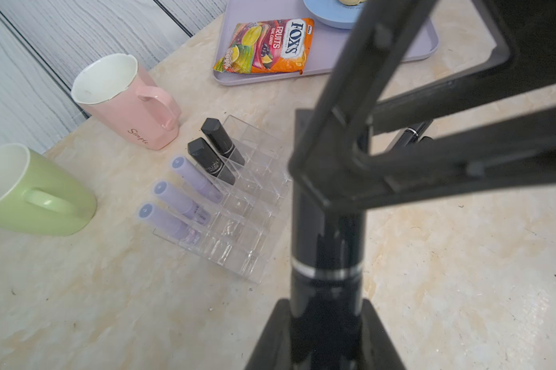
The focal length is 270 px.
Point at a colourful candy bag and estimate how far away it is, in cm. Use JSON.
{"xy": [270, 46], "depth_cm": 42.4}
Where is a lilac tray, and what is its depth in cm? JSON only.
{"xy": [270, 1], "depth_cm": 52.8}
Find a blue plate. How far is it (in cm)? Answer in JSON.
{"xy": [339, 14], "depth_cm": 46.3}
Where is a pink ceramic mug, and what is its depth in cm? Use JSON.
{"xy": [118, 95], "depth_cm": 30.2}
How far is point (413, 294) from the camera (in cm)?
26.3
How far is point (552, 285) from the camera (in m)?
0.254
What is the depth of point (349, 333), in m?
0.069
